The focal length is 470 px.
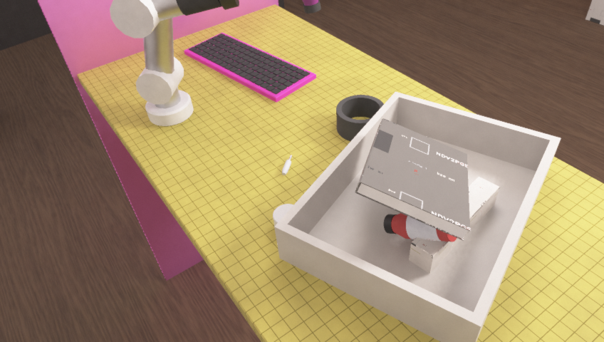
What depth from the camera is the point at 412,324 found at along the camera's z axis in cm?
62.6

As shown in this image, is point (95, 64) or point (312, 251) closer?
point (312, 251)

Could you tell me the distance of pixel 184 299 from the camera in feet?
5.73

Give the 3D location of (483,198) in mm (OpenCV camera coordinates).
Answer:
(284, 43, 731)

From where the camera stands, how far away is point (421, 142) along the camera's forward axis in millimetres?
768

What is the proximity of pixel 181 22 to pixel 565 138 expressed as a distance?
189.8cm

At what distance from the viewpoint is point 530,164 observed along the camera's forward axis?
82.6cm

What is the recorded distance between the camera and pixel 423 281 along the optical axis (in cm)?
67.7

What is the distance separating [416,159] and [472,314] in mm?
248

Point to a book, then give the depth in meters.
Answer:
[418, 179], 0.666 meters

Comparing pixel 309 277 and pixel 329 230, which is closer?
pixel 309 277

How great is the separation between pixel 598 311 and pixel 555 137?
0.947 feet

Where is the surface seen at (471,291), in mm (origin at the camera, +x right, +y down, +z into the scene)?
(238, 170, 660)

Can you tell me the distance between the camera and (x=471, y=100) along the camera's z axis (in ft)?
8.38

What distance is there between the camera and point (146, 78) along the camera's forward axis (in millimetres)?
936

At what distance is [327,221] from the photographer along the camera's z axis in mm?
774

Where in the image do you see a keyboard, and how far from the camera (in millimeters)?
[251, 66], 1140 millimeters

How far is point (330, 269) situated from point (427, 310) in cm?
14.5

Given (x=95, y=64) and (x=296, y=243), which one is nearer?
(x=296, y=243)
